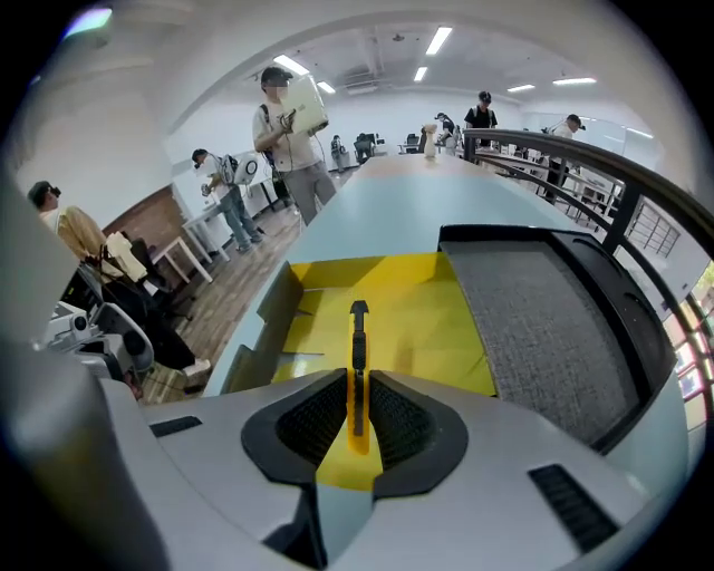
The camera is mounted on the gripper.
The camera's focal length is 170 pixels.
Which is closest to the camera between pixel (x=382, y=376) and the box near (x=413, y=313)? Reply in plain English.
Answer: Of pixel (x=382, y=376) and the box near (x=413, y=313), the camera is closer to pixel (x=382, y=376).
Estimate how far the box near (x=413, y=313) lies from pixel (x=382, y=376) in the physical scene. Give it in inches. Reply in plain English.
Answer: Going straight from pixel (x=382, y=376) to the box near (x=413, y=313) covers 3.7 in.
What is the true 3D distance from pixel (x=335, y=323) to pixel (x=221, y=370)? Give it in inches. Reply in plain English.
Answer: The distance separating pixel (x=335, y=323) and pixel (x=221, y=370) is roughly 6.2 in.
